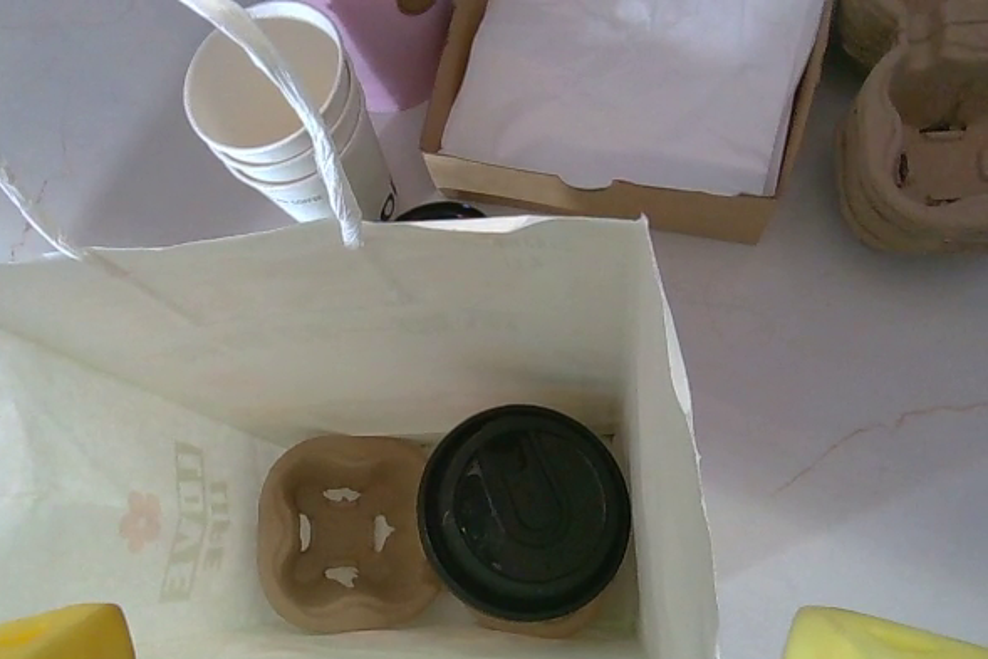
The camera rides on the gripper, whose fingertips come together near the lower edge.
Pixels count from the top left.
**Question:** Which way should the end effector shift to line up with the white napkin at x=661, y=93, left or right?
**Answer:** right

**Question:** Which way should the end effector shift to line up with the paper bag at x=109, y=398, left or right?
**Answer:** left

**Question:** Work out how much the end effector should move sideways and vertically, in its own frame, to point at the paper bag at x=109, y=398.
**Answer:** left 13.9 cm, down 4.5 cm

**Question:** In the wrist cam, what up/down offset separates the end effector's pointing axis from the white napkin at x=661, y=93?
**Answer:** up 6.1 cm

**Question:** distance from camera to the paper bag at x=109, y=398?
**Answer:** 26.3 cm

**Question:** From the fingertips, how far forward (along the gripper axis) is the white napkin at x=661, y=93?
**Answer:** 38.0 cm

